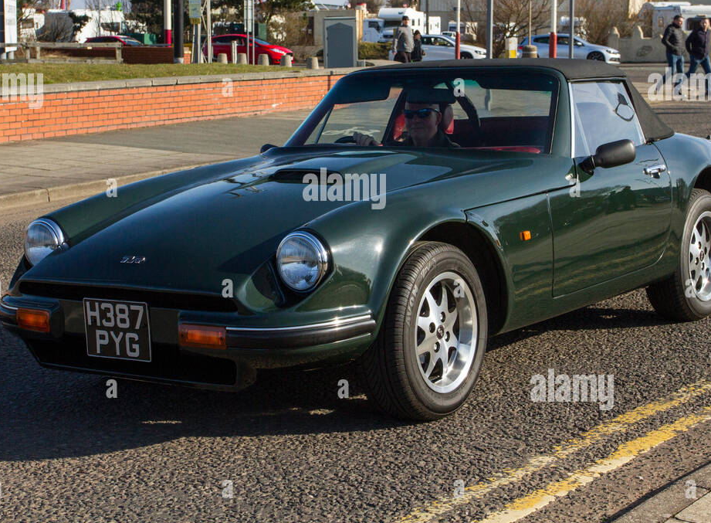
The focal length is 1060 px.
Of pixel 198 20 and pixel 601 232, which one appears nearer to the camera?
pixel 601 232

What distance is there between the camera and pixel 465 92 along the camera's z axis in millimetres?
5347

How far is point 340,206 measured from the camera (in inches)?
165

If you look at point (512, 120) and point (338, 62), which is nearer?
point (512, 120)

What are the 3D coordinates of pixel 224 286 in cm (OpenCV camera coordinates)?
(-48, 9, 389)

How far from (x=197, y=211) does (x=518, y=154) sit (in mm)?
1563

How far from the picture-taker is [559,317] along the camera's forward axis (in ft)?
20.2

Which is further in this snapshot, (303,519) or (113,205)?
(113,205)

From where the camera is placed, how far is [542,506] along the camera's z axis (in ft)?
11.5

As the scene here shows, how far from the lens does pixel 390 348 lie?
4.01 metres

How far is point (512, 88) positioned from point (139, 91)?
41.6ft

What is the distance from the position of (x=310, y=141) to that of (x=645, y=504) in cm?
282

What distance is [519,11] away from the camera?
5785cm

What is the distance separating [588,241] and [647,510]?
1.78 meters

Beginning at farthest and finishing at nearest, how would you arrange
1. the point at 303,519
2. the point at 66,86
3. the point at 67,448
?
1. the point at 66,86
2. the point at 67,448
3. the point at 303,519

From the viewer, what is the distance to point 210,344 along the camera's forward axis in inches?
151

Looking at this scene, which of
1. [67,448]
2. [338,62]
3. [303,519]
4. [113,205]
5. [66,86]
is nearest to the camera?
[303,519]

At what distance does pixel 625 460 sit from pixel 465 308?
0.88 metres

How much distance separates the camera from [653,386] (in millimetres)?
4841

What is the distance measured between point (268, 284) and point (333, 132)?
1.83 metres

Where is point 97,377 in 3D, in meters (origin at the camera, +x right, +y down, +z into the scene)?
(-1.10, 0.49, 4.55)

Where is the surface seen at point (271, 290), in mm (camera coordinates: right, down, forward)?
(-310, 108, 3919)

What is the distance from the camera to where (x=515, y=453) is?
4.01 meters
